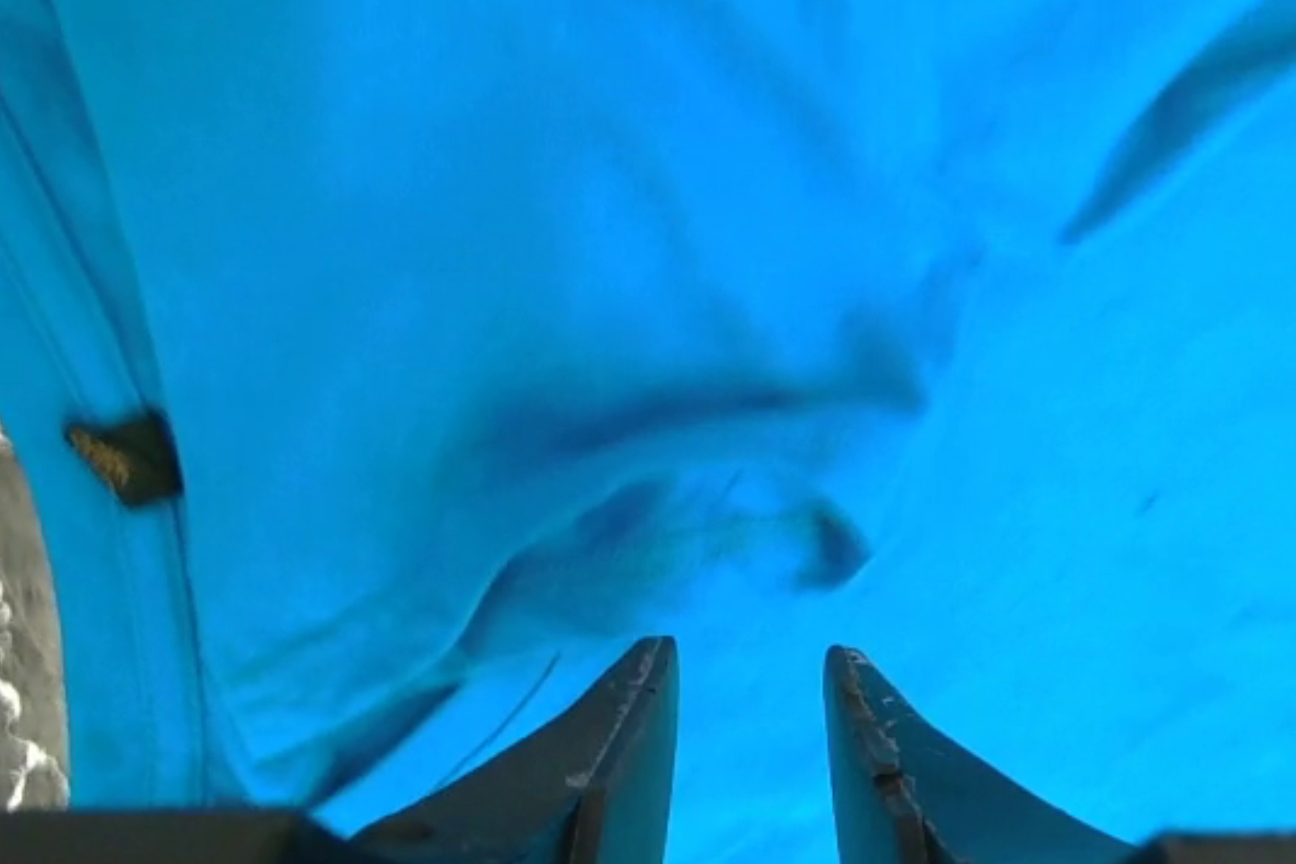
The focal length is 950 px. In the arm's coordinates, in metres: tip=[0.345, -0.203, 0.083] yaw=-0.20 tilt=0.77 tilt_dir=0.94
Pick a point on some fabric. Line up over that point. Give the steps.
Fabric: pixel (569, 311)
Where the gripper would land: (637, 586)
Offset right in the picture: about -0.014 m
Offset up in the picture: about 0.059 m
Picture right, in the arm's axes = (cos(yaw), sin(yaw)) = (cos(-0.20), sin(-0.20)) = (0.980, -0.199)
Picture up, in the arm's axes = (-sin(yaw), cos(yaw)) = (0.199, 0.980)
Move = offset right * picture right + offset up * picture up = -0.014 * (0.980, -0.199) + 0.059 * (0.199, 0.980) = (-0.002, 0.061) m
Goal = tip + move = (0.345, -0.203) + (-0.002, 0.061) = (0.343, -0.142) m
Distance to move = sqrt((-0.002)^2 + 0.061^2) = 0.061 m
Lined up to begin with (within 0.02 m)? 0.061 >= 0.02, so no
